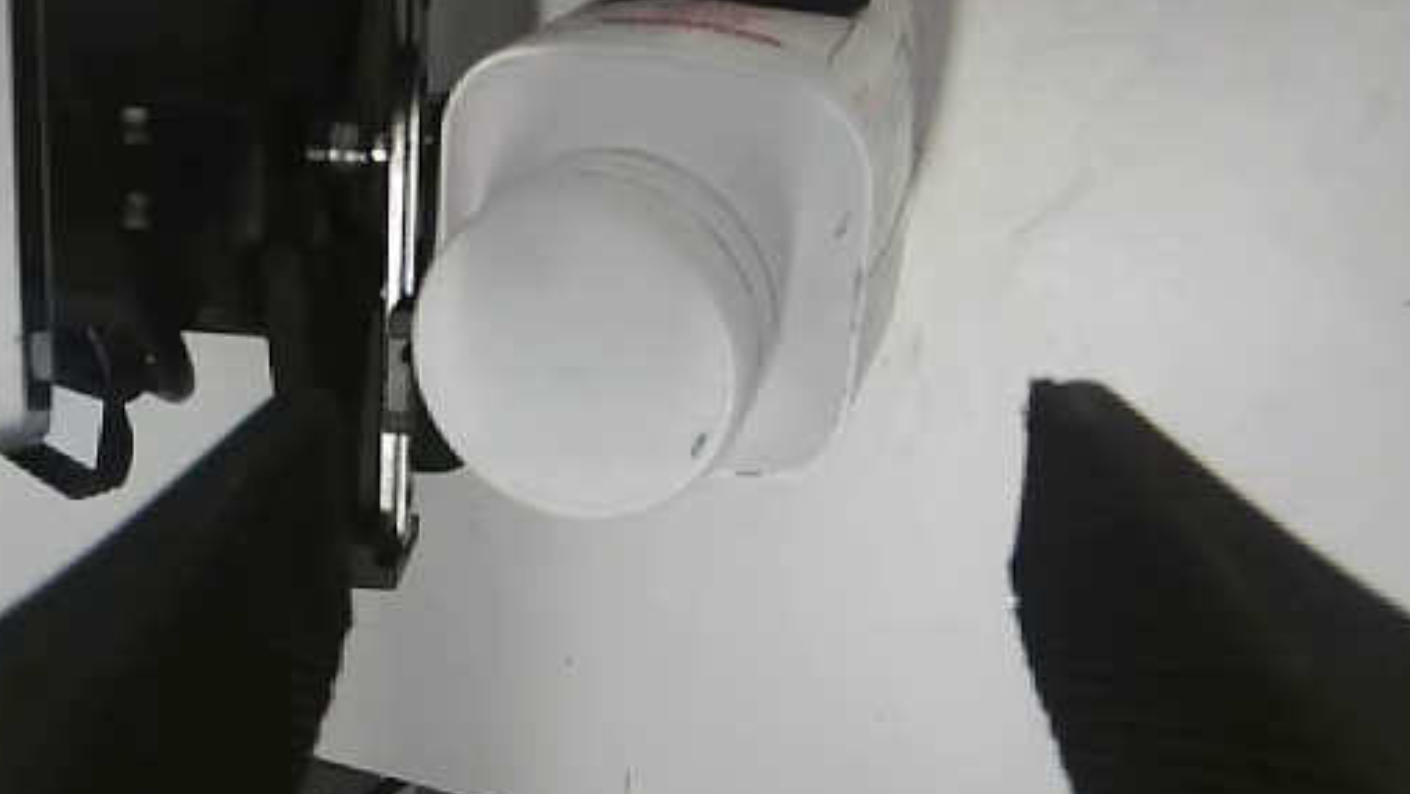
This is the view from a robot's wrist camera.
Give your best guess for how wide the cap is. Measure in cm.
4.4 centimetres
